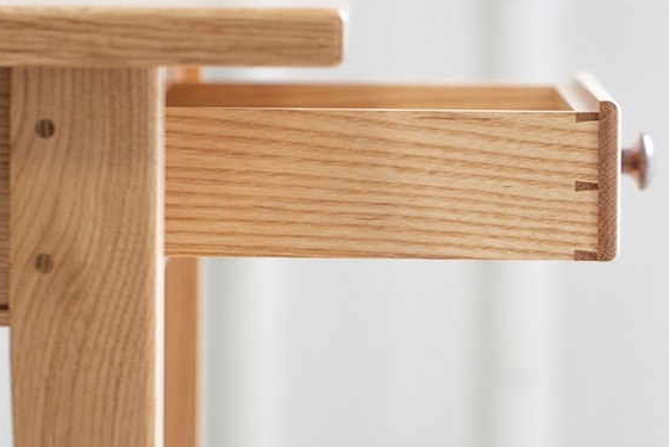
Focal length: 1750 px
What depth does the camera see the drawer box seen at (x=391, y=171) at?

About 30.3 inches

